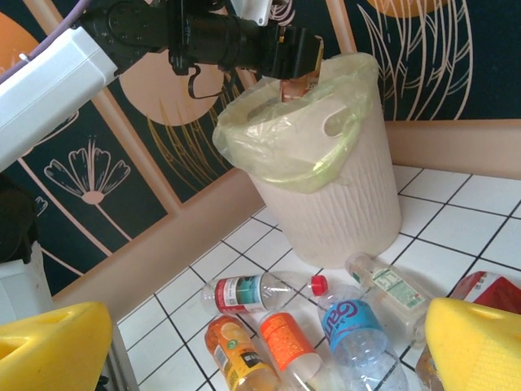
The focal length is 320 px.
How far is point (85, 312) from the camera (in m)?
0.08
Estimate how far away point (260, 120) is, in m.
0.41
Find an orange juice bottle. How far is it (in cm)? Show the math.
Pixel: (245, 371)
Endpoints: (222, 373), (255, 350)
Span in the image = √((255 − 222)² + (373 − 350)²) = 40 px
Real span ≈ 5.2 cm
Distance = focal length × real span ÷ span in the image = 320 × 5.2 ÷ 40 = 41.6 cm
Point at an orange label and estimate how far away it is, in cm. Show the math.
Pixel: (286, 341)
Endpoints: (268, 348), (300, 330)
Span in the image = √((300 − 268)² + (348 − 330)²) = 37 px
Real span ≈ 4.9 cm
Distance = focal length × real span ÷ span in the image = 320 × 4.9 ÷ 37 = 42.4 cm
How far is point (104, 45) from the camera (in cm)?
31.2
